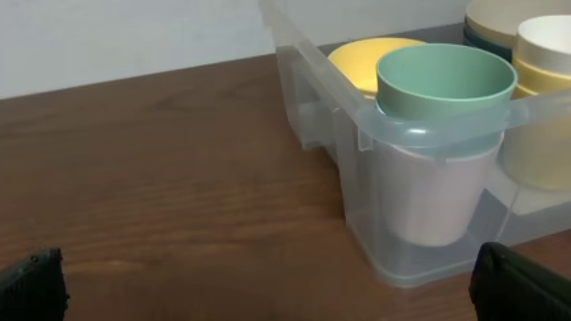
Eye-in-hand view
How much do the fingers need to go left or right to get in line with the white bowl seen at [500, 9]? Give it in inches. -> right: 9.8 in
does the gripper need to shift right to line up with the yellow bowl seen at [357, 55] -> yes
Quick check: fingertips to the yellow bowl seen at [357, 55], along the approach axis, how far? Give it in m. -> about 0.344 m
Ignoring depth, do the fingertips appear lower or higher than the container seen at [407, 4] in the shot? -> lower
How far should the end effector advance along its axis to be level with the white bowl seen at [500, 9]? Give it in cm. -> about 37.2 cm
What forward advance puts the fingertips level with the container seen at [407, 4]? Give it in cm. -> about 38.4 cm
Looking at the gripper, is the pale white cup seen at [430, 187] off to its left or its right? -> right
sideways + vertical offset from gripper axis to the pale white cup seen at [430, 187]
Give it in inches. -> right: 3.7 in; down: 2.6 in
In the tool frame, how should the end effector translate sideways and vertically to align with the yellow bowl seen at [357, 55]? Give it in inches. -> right: 3.9 in; down: 2.5 in
